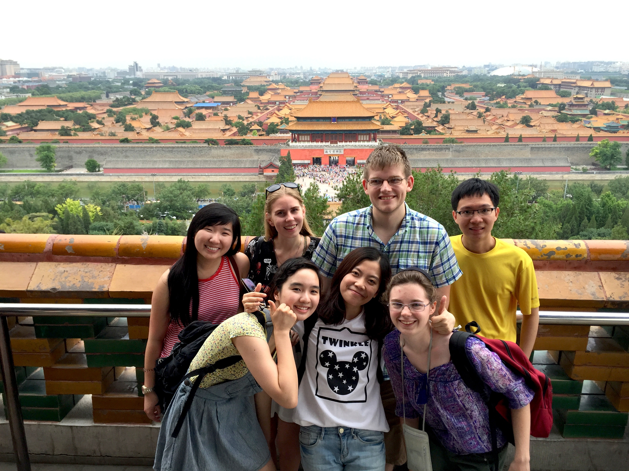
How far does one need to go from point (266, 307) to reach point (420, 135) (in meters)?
26.8

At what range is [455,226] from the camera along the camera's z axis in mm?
9641

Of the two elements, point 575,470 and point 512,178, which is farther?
point 512,178

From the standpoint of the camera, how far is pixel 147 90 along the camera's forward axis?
2496 inches

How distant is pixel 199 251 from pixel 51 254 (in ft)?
1.92

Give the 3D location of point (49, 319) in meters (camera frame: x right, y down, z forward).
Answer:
(-0.76, 0.24, 1.52)

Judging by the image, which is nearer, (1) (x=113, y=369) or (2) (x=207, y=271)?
(2) (x=207, y=271)

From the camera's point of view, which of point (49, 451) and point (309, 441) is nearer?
point (309, 441)

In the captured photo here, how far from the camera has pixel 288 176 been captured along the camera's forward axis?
18.8 m

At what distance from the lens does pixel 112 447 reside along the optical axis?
1.56m

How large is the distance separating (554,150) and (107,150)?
20231mm

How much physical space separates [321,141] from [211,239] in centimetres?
2246

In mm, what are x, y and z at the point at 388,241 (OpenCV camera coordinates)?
(193, 16, 1396)

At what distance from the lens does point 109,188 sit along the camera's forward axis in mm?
20953

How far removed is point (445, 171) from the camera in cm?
2170

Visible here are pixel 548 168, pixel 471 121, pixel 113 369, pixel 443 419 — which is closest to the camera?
pixel 443 419

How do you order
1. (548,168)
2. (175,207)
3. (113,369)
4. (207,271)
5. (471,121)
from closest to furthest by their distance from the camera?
1. (207,271)
2. (113,369)
3. (175,207)
4. (548,168)
5. (471,121)

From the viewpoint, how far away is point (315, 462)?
120cm

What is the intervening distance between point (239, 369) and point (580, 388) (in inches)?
38.8

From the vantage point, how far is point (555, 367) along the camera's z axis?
1.57 m

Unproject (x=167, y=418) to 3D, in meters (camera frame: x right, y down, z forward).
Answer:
(-0.32, 0.40, 1.17)

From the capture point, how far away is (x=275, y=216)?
1501 millimetres

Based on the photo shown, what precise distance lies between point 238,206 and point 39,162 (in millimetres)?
13918
